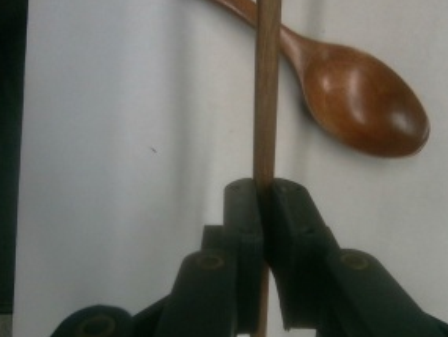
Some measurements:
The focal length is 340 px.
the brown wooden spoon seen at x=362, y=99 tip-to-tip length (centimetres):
6.8
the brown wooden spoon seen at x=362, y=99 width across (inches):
1.5
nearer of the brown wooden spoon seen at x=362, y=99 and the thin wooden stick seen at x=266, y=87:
thin wooden stick
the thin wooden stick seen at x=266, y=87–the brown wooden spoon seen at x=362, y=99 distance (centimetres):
8.6
